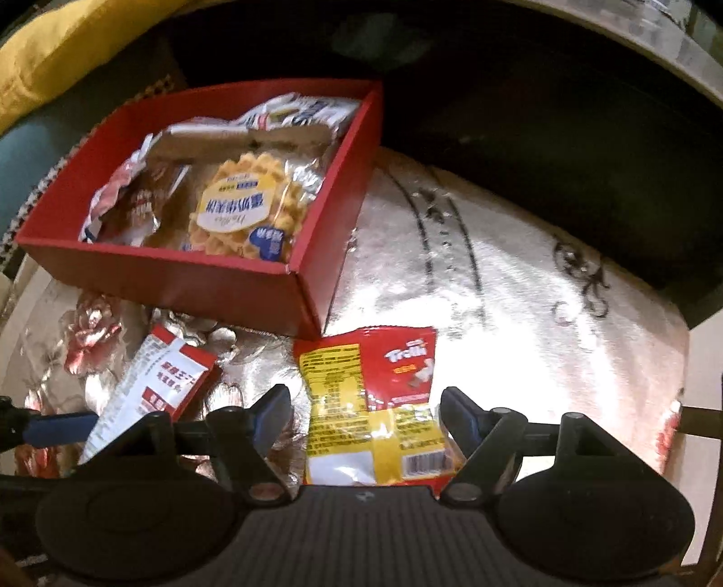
> what is distance of the Trolli bag @ <375, 407> to the camera
Round it. Say it as you would aloud.
Six inches
> Does the gap between the lens and pixel <345, 207> exceed 3 inches? (yes/no)
Yes
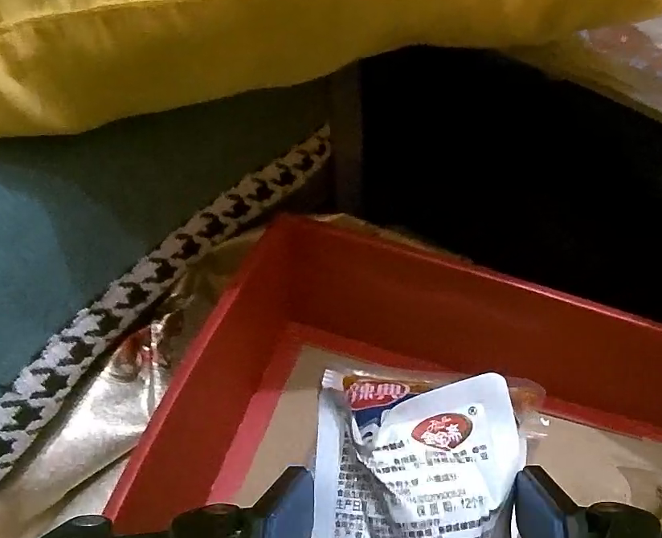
> what is distance of the shallow red cardboard box @ <421, 298> to the camera
Round it. Say it as you would aloud.
Ten inches
> Does the gap between the lens and pixel <272, 348> exceed 8 inches? (yes/no)
Yes
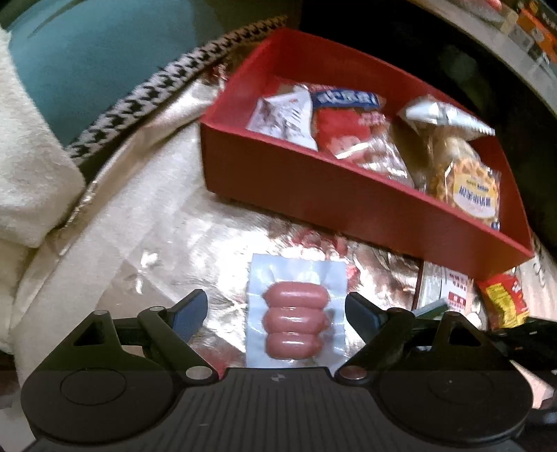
> what is distance of the white printed packet @ <450, 289> to the camera
Round it. Say it as you would aloud.
Seven inches
> Does the gap between the lens and the silver foil sheet @ <195, 244> exceed 10 inches? (yes/no)
No
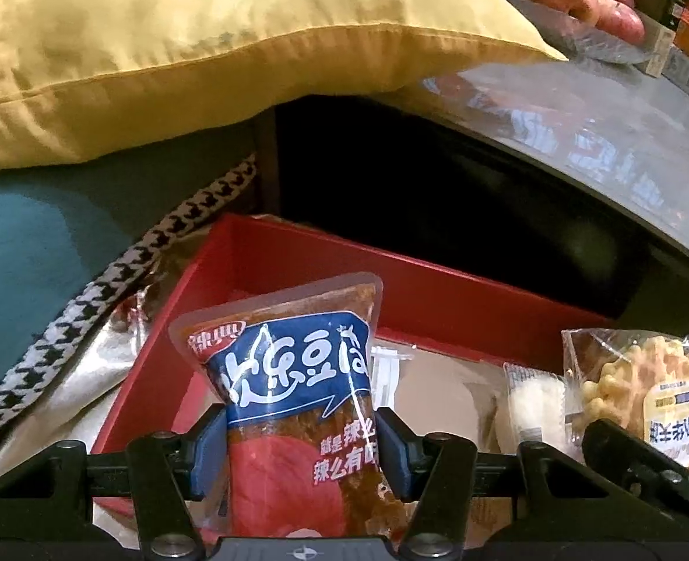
> what is distance of the red box @ <422, 283> to the camera
Round it. Say it as you would aloud.
Eleven inches
> Does the gap between the lens and the waffle packet @ <649, 394> exceed 13 inches? (yes/no)
No
